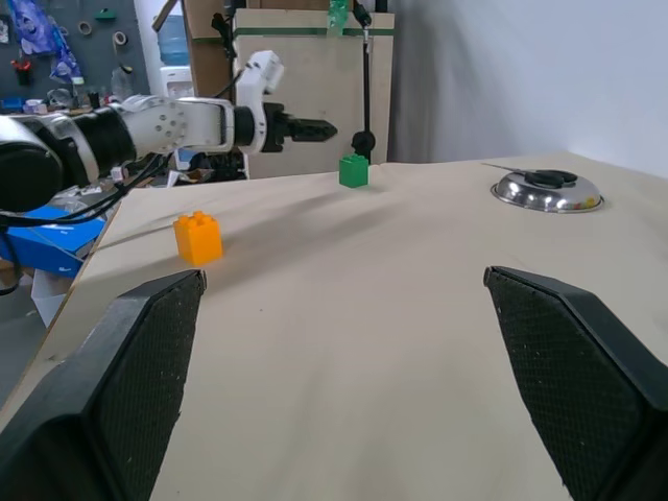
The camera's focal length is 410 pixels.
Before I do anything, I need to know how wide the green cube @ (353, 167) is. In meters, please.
0.042 m
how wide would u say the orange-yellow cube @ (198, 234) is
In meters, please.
0.041 m
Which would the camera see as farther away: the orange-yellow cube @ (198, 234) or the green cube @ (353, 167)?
the green cube
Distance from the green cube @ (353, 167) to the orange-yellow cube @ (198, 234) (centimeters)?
28.7 cm
